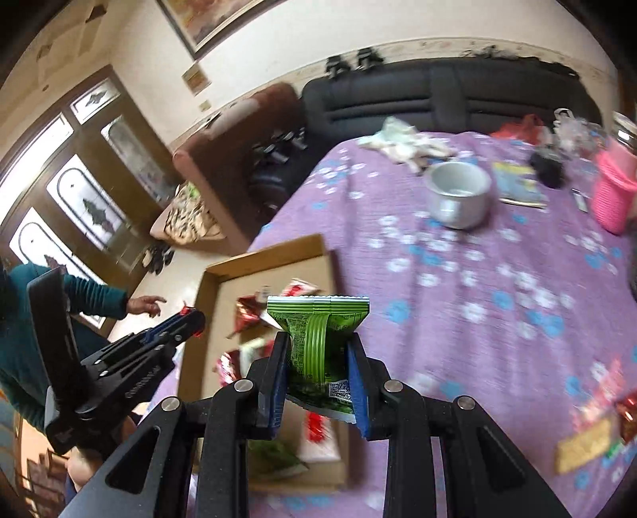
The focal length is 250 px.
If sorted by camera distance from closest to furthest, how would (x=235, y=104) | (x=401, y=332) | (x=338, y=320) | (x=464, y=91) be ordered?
(x=338, y=320)
(x=401, y=332)
(x=464, y=91)
(x=235, y=104)

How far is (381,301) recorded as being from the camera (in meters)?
0.27

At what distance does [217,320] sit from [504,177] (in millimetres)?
524

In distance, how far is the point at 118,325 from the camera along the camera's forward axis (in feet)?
7.08

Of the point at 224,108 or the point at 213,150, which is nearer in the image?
the point at 213,150

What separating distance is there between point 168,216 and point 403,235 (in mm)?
2351

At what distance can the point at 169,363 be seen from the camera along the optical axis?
0.452 ft

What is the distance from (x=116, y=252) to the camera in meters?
2.19

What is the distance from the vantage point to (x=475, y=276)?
23.7cm

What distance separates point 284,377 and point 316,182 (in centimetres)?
45.3

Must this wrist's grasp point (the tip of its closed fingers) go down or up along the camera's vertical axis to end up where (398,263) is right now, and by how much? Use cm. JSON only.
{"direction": "up", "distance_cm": 5.0}

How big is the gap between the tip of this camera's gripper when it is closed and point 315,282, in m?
0.20

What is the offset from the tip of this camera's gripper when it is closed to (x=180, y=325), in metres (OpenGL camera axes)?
(-0.115, -0.007, -0.055)

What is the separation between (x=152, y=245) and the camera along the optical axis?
258.1cm

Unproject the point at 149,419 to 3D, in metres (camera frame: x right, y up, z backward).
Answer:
(-0.051, -0.045, -0.053)

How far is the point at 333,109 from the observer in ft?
4.02

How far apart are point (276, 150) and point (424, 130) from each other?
2.680 feet

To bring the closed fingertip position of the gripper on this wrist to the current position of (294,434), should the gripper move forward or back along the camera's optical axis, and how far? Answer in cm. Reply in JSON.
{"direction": "forward", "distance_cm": 8.0}

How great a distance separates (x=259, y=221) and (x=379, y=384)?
150.1 centimetres

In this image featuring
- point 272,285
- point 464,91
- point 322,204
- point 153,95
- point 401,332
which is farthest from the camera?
point 153,95

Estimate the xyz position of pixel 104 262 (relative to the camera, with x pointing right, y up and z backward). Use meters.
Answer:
(-2.446, 0.144, -2.056)

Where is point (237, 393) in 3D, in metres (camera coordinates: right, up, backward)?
(-0.026, -0.040, -0.072)

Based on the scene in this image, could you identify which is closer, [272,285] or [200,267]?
[272,285]

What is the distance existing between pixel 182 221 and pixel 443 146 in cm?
191.1

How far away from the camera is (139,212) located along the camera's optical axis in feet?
7.84

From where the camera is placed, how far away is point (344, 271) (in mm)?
317

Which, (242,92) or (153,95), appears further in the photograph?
(153,95)
